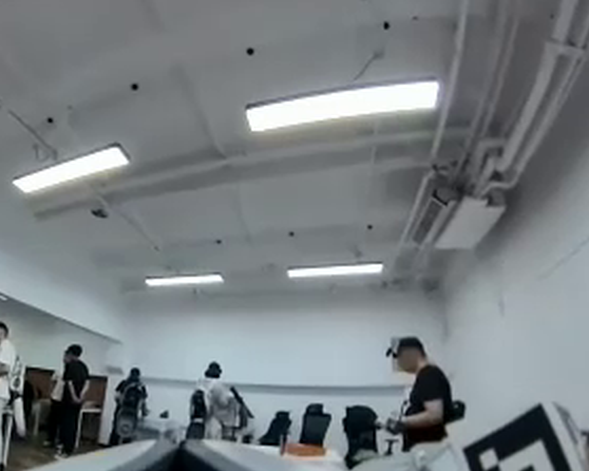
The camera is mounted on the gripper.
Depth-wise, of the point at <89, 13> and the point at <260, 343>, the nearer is the point at <89, 13>.
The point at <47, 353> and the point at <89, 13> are 5.05 m apart.
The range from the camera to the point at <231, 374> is 4.57 m.
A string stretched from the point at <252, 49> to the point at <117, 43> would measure 1.05 m.
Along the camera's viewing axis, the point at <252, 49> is 2.39 m out.
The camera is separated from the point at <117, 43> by 2.06 m.
